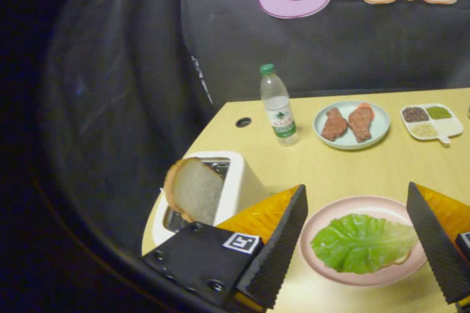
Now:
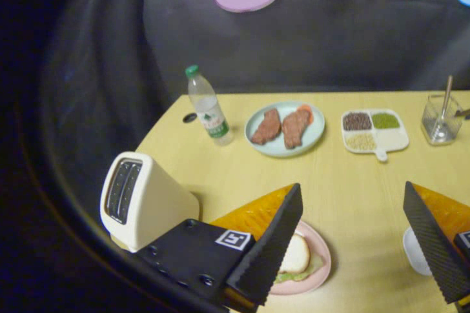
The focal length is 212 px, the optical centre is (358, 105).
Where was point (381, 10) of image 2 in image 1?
[421, 15]
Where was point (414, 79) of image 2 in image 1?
[453, 77]
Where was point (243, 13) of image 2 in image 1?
[293, 19]
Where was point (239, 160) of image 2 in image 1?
[312, 156]
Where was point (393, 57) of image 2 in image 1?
[434, 58]
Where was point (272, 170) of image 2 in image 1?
[347, 161]
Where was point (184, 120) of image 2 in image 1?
[237, 125]
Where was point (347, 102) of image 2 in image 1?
[401, 99]
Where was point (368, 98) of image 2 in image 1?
[418, 95]
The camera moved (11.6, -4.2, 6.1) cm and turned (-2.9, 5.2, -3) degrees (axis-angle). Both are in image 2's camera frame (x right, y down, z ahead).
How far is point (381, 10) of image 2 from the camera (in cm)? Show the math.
In image 1: (421, 15)
Lens distortion: too large to triangulate
Depth ≈ 62.9 cm
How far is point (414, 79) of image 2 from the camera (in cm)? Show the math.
In image 1: (453, 77)
Lens distortion: too large to triangulate
Depth ≈ 79.4 cm
